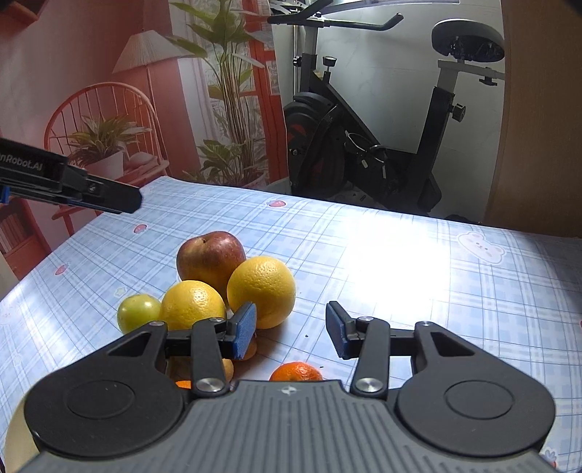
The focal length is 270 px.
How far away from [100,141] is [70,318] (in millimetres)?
683

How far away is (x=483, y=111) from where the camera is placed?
2.370 feet

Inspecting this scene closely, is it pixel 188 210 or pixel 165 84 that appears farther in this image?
pixel 165 84

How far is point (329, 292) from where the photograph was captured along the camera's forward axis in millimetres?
246

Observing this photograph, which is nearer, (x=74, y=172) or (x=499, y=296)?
(x=74, y=172)

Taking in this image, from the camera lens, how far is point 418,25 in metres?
0.71

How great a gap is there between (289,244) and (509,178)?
369 mm

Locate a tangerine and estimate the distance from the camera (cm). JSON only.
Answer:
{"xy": [297, 371], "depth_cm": 15.7}

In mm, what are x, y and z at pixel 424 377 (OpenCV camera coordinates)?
(34, 34, 55)

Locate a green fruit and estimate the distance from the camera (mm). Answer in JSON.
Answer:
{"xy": [138, 313], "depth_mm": 199}

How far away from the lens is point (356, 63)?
103.8cm

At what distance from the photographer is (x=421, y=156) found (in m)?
0.75

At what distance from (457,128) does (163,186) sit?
1045mm

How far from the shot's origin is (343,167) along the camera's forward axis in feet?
3.46

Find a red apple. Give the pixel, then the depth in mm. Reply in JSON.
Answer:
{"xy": [210, 258], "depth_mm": 224}

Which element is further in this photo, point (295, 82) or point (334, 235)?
point (295, 82)

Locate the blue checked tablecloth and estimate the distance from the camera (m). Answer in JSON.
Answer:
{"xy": [400, 291], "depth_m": 0.232}

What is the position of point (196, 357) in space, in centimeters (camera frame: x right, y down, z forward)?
(-2.4, 3.2, 6.6)

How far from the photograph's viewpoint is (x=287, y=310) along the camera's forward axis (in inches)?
7.99

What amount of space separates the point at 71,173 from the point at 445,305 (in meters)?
0.29

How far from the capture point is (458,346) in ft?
0.22
